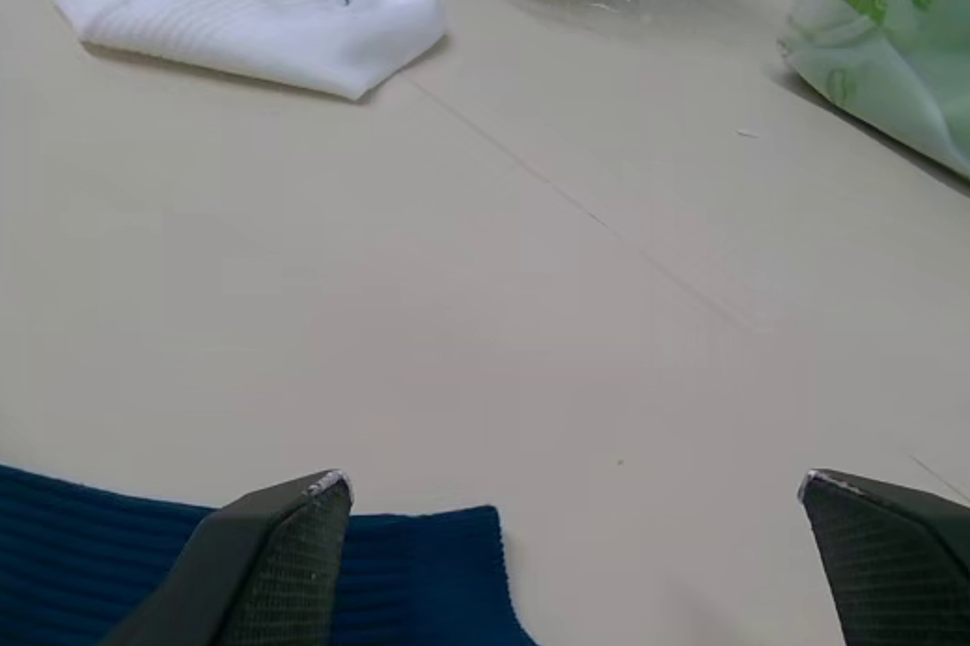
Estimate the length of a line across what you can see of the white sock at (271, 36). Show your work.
Actual size ≈ 13.0 cm
Edge pixels: (79, 36), (439, 36)
Size in pixels = 439 - 79 = 360 px
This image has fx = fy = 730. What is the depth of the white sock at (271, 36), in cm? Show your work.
Depth = focal length * actual size / size in pixels = 730 * 13.0 / 360 = 26.4 cm
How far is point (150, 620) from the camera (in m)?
0.063
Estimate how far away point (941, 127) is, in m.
0.316
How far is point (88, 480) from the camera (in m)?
0.140
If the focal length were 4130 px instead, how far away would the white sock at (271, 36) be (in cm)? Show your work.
Depth = focal length * actual size / size in pixels = 4130 * 13.0 / 360 = 149.1 cm
